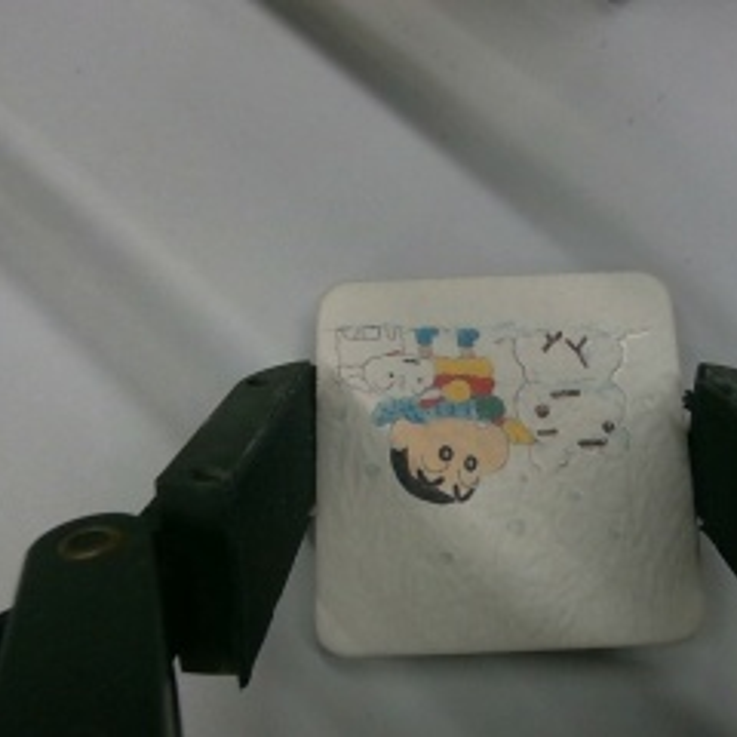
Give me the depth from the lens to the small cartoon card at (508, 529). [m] about 0.09 m
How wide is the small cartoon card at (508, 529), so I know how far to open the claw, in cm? about 5 cm
